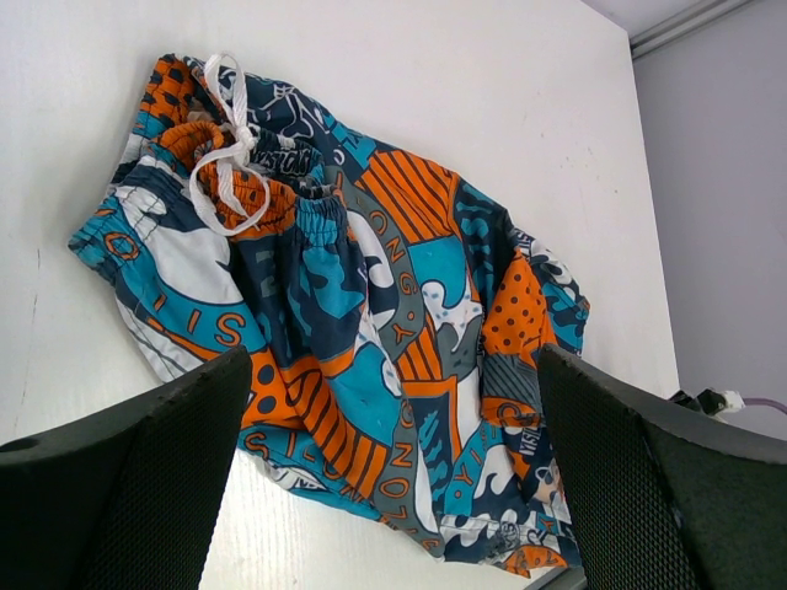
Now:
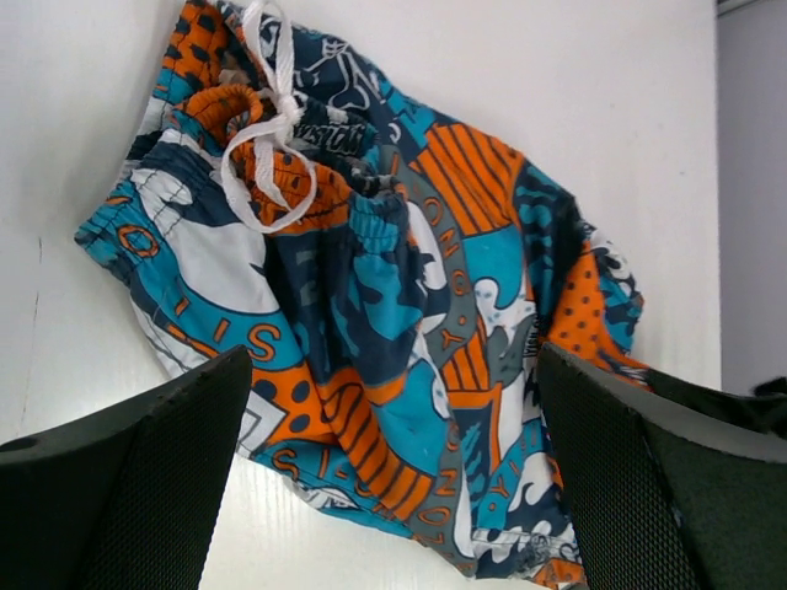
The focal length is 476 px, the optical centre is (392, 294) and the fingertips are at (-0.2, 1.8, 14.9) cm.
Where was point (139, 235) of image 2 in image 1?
[122, 241]
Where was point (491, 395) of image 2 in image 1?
[446, 386]
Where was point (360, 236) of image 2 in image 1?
[306, 232]
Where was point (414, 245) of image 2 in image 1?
[353, 240]
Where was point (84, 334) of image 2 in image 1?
[75, 329]
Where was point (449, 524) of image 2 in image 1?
[409, 496]
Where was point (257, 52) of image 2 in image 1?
[217, 93]
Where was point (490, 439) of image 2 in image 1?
[449, 428]
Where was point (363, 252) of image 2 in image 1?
[309, 246]
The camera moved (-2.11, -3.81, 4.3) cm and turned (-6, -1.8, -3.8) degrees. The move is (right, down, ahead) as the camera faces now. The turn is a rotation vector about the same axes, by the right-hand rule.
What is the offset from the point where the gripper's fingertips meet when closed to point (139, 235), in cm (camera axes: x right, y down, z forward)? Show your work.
Same point in image 1: (122, 241)
Lens distortion: small
Without the rotation = (122, 241) rotated by (6, 1.8, 3.8) degrees = (142, 174)
Disparity in y = 174 - 235 = -61 px
Pixels from centre = 174 - 294 = -120 px
Depth = (focal length × move down - pixels from centre × move ahead) / disparity = (476 × (-3.81) - (-120) × 4.3) / (-61) = (-1813.56 - (-516)) / (-61) = -1297.56 / (-61) = 21.3 cm
Right of the camera = (x - centre x) × depth / focal length = (139 - 392) × 21.3 / 476 = -11.3 cm
Down from the camera = (y - centre y) × depth / focal length = (235 - 294) × 21.3 / 476 = -2.6 cm
From the fingertips = (right, down, depth) - fingertips = (-11.3, -2.6, 21.3) - (-0.2, 1.8, 14.9) = (-11.1, -4.4, 6.4) cm
Would the fingertips close on that exact spot? no
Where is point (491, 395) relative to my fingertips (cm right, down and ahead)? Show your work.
Same point in image 1: (446, 386)
Lens distortion: small
Without the rotation = (446, 386) rotated by (6, 1.8, 3.8) degrees = (456, 339)
Disparity in y = 339 - 395 = -56 px
Pixels from centre = 339 - 294 = 45 px
Depth = (focal length × move down - pixels from centre × move ahead) / disparity = (476 × (-3.81) - 45 × 4.3) / (-56) = (-1813.56 - 193.5) / (-56) = -2007.06 / (-56) = 35.8 cm
Right of the camera = (x - centre x) × depth / focal length = (491 - 392) × 35.8 / 476 = 7.4 cm
Down from the camera = (y - centre y) × depth / focal length = (395 - 294) × 35.8 / 476 = 7.6 cm
From the fingertips = (right, down, depth) - fingertips = (7.4, 7.6, 35.8) - (-0.2, 1.8, 14.9) = (7.6, 5.8, 20.9) cm
Would the fingertips close on that exact spot? no
